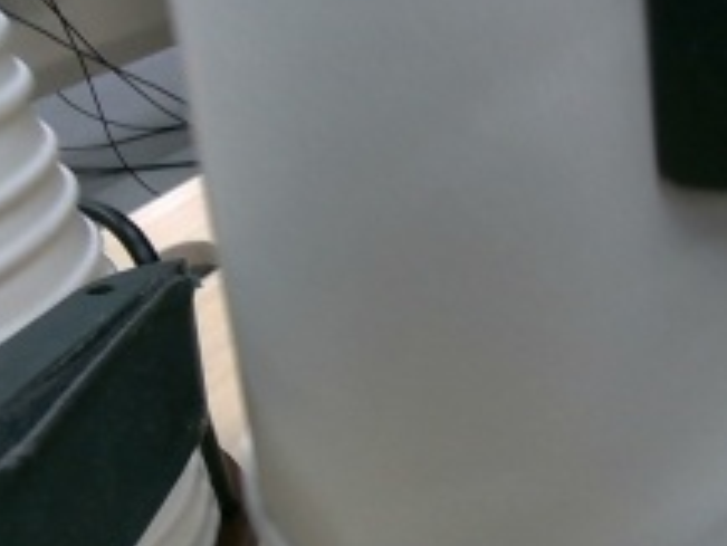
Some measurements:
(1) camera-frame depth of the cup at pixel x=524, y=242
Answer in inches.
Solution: 1.8 in from the camera.
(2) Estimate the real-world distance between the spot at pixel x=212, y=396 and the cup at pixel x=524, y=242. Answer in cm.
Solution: Just about 31.8 cm.
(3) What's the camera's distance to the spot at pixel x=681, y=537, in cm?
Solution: Estimated at 5.8 cm.
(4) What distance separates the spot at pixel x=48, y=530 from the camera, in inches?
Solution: Maybe 3.2 in.
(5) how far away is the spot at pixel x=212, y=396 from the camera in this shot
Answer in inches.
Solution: Around 13.8 in.
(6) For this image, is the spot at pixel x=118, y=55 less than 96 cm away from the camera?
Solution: No.
